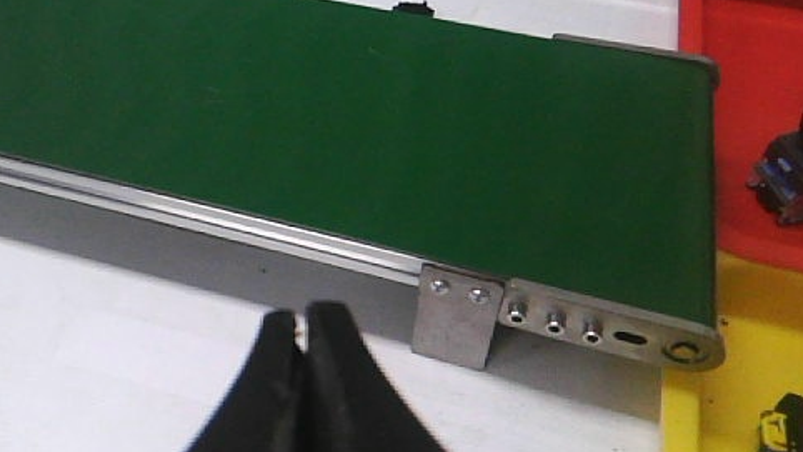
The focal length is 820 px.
- gripper tip distance to the yellow tray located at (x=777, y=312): 33.8 centimeters
